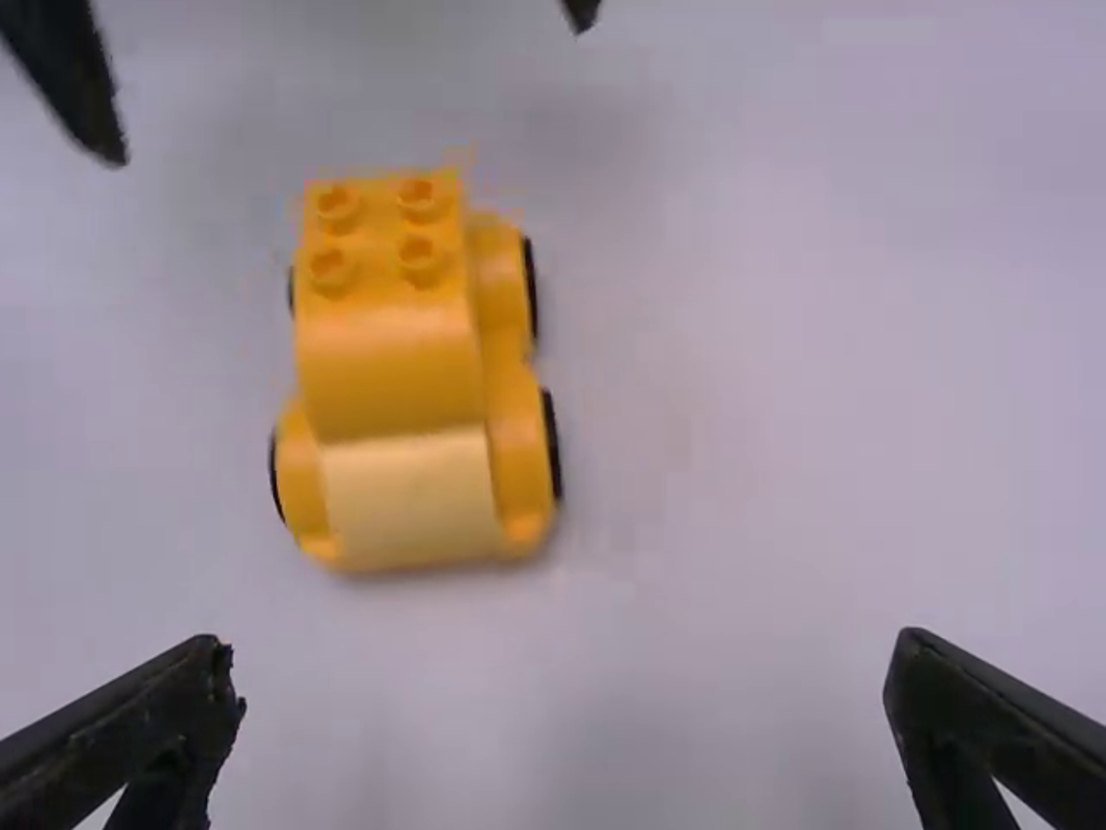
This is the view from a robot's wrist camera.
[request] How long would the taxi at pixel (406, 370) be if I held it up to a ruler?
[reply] It comes to about 0.087 m.
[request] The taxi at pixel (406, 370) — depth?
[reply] 0.126 m from the camera.
